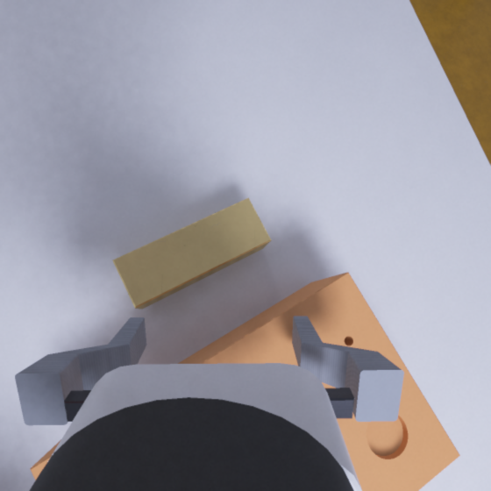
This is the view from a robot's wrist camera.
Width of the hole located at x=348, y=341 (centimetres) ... 0.5 cm
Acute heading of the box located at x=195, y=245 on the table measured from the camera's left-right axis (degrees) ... 28 degrees
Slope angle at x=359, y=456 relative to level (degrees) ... 0 degrees
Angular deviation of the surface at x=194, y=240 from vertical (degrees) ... 90 degrees
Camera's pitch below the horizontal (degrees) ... 76 degrees
